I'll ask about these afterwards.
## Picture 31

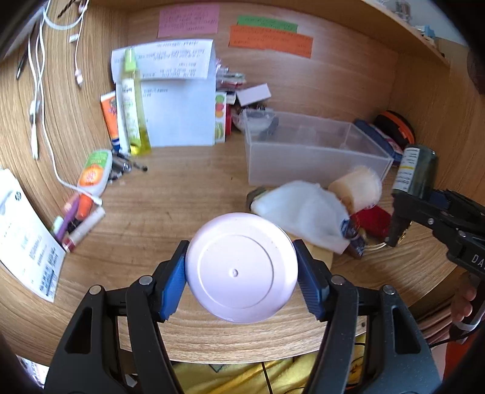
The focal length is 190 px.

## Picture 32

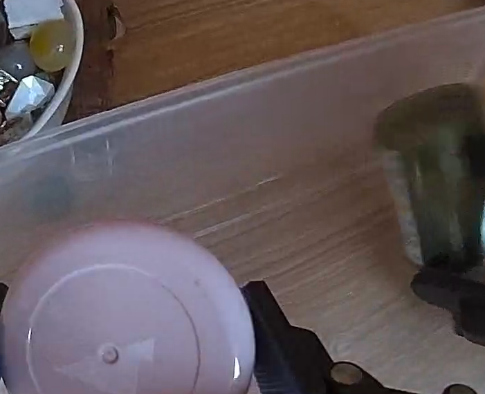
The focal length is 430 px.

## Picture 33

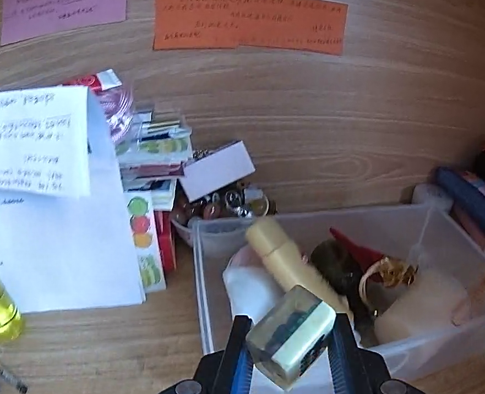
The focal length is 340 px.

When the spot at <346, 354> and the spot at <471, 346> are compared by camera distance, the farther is the spot at <471, 346>.
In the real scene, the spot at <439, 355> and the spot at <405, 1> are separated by fifteen inches, point to point.
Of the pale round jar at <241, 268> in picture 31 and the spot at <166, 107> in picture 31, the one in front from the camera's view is the pale round jar at <241, 268> in picture 31.
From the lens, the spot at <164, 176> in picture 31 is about eleven inches away.
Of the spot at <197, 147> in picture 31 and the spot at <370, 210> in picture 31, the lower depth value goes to the spot at <370, 210> in picture 31.
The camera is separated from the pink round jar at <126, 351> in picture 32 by three inches.
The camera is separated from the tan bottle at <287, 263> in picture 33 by nine inches.
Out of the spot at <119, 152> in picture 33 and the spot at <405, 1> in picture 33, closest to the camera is the spot at <119, 152> in picture 33.
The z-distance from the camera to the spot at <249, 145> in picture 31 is nine inches.
